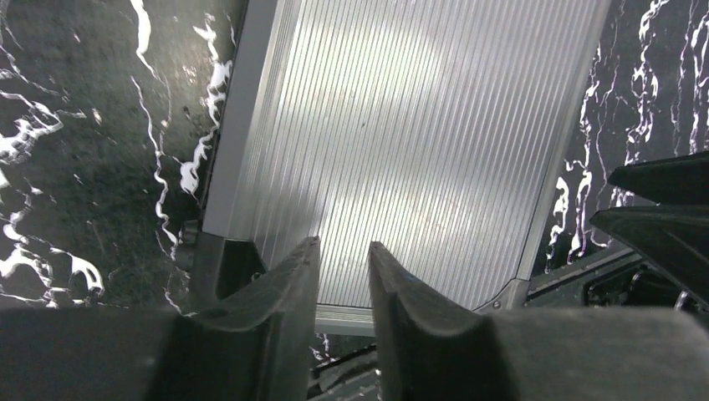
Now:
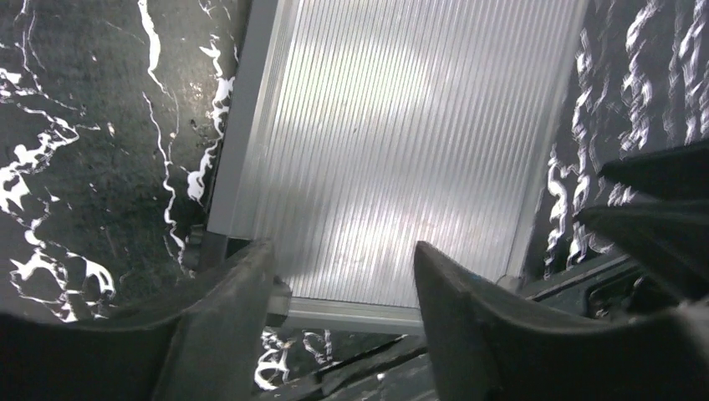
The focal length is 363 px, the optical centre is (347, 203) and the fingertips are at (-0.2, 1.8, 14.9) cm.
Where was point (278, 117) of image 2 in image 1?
[281, 109]
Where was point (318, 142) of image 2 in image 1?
[324, 136]
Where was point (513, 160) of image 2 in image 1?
[528, 156]
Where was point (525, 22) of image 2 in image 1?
[547, 10]
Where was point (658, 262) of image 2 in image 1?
[673, 266]
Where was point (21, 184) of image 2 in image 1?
[1, 175]
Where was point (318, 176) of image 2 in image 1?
[323, 174]
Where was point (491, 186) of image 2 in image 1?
[504, 185]
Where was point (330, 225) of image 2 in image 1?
[335, 226]
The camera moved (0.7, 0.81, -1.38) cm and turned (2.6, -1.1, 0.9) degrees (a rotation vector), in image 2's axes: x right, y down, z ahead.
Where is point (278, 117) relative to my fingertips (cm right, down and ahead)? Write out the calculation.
Same point in image 1: (281, 109)
Lens distortion: small
Corrected for the turn = (281, 109) rotated by (-2.6, 1.1, -0.9) degrees = (288, 128)
Shift in y = 128 - 117 = 11 px
Pixels from centre = 128 - 203 = -75 px
Depth = (focal length · move down - pixels from centre · move ahead) / shift = (363 · 0.81 - (-75) · (-1.38)) / 11 = (294.03 - 103.5) / 11 = 190.53 / 11 = 17.3 cm
Right of the camera = (x - centre x) · depth / focal length = (278 - 347) · 17.3 / 363 = -3.3 cm
Down from the camera = (y - centre y) · depth / focal length = (117 - 203) · 17.3 / 363 = -4.1 cm
Offset = (right, down, depth) - fingertips = (-3.3, -4.1, 17.3) - (-0.2, 1.8, 14.9) = (-3.1, -5.9, 2.4) cm
Between the fingers? no
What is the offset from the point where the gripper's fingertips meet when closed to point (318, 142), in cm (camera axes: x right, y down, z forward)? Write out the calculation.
Same point in image 1: (324, 136)
Lens distortion: small
Corrected for the turn = (324, 136) rotated by (-2.6, 1.1, -0.9) degrees = (330, 153)
Shift in x = 330 - 318 = 12 px
Pixels from centre = 330 - 347 = -17 px
Depth = (focal length · move right - pixels from centre · move ahead) / shift = (363 · 0.7 - (-17) · (-1.38)) / 12 = (254.1 - 23.46) / 12 = 230.64 / 12 = 19.2 cm
Right of the camera = (x - centre x) · depth / focal length = (318 - 347) · 19.2 / 363 = -1.5 cm
Down from the camera = (y - centre y) · depth / focal length = (142 - 203) · 19.2 / 363 = -3.2 cm
Offset = (right, down, depth) - fingertips = (-1.5, -3.2, 19.2) - (-0.2, 1.8, 14.9) = (-1.3, -5.0, 4.3) cm
Between the fingers? no
